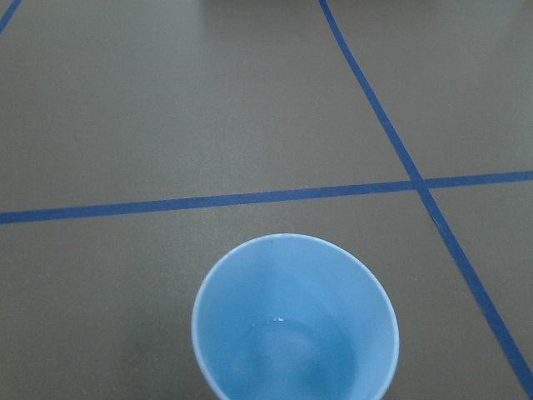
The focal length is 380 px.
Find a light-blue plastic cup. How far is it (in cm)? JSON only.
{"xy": [295, 320], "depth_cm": 21.2}
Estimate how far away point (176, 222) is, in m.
0.276
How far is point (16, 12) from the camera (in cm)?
46.8
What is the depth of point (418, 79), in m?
0.418
